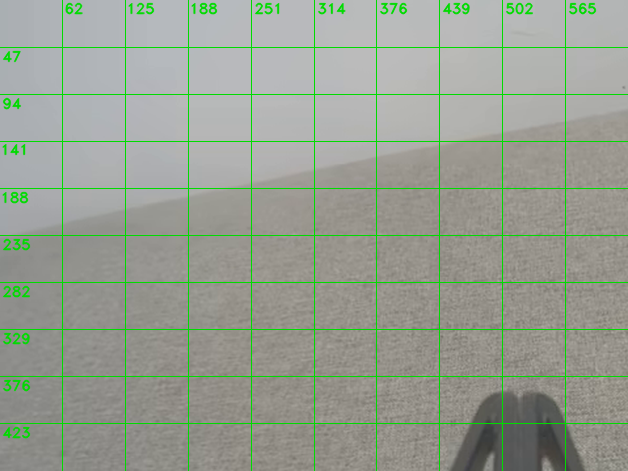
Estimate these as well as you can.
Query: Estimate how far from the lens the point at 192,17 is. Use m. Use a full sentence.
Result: The distance from the camera to the point at 192,17 is 0.622 m.
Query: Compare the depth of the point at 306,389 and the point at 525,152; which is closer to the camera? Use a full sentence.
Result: For the point at 306,389 versus the point at 525,152, closer to the camera is the point at 306,389.
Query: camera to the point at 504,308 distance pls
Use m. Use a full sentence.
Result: Measured from the camera, the point at 504,308 is 0.250 m away.
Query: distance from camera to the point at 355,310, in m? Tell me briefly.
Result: The point at 355,310 is at a depth of 0.289 m.
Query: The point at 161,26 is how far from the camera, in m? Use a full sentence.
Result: From the viewpoint of this photo, the point at 161,26 is 0.633 m away.
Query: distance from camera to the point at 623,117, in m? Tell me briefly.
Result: The depth of the point at 623,117 is 0.379 m.
